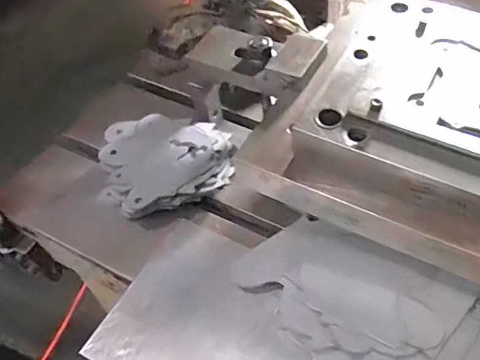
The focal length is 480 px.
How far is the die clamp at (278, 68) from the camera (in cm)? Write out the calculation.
Edge pixels: (186, 53), (314, 67)
True size ≈ 17.5 cm
Size in the image = √((314 − 186)² + (67 − 53)²) = 129 px
Distance = focal length × true size / size in the image = 480 × 17.5 / 129 = 65.1 cm
